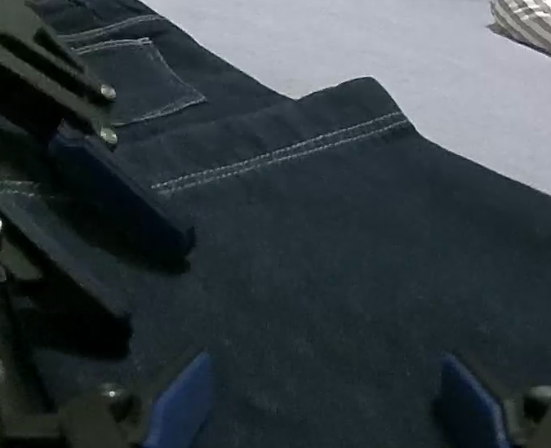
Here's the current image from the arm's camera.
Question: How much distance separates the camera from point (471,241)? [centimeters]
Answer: approx. 24 cm

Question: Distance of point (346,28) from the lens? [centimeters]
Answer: approx. 68 cm

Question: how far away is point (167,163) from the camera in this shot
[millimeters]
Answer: approx. 260 mm

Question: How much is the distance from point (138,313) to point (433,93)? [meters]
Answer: approx. 0.39 m

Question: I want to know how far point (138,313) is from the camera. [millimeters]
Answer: approx. 176 mm

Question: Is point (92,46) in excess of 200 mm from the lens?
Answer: yes

